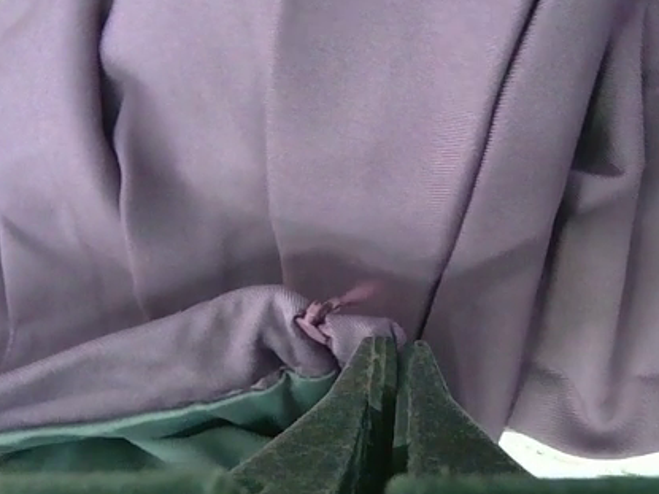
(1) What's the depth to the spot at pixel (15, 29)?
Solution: Looks like 25.0 centimeters.
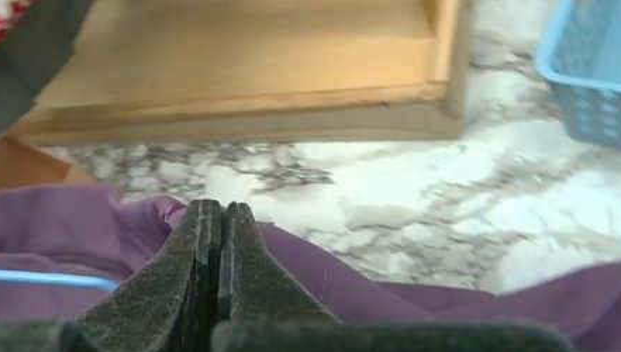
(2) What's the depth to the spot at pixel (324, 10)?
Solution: Looks like 59.4 centimeters.
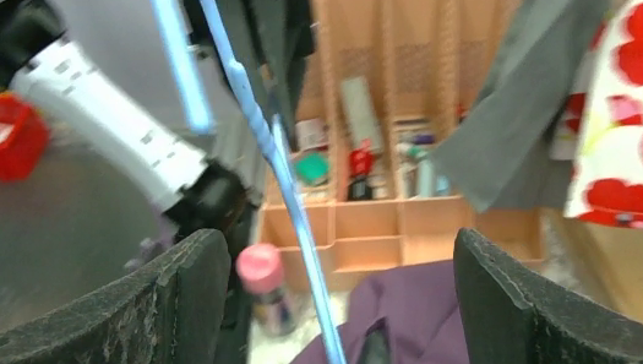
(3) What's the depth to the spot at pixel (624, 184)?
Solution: Looks like 36.3 centimeters.
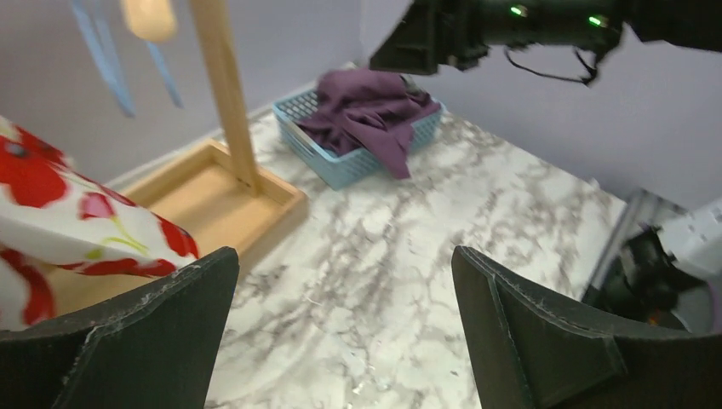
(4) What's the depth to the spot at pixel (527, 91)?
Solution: Looks like 78.8 centimeters.
